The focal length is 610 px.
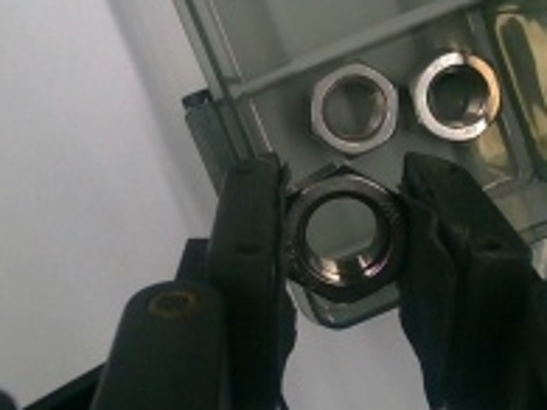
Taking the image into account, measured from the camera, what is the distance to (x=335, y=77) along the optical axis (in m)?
0.138

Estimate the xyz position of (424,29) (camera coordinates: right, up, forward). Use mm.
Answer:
(37, 43, 147)

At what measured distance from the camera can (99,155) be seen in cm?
15.1

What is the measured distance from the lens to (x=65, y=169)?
15.1cm

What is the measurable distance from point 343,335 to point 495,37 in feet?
0.278

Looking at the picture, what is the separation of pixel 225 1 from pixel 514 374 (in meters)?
0.107

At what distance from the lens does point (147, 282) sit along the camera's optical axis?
0.157m

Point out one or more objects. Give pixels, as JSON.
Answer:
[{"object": "hex nut", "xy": [343, 231]}]

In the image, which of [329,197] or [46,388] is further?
[46,388]

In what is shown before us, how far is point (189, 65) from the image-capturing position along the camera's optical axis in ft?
0.486

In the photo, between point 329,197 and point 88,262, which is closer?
point 329,197

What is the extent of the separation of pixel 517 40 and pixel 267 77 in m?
0.060

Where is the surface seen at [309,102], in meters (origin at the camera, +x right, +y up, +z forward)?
(0.008, 0.024, 0.139)

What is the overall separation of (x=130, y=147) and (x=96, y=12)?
0.109 feet

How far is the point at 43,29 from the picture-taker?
14.5cm

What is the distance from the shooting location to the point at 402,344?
163mm

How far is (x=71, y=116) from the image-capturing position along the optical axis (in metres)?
0.149

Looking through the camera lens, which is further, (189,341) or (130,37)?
(130,37)
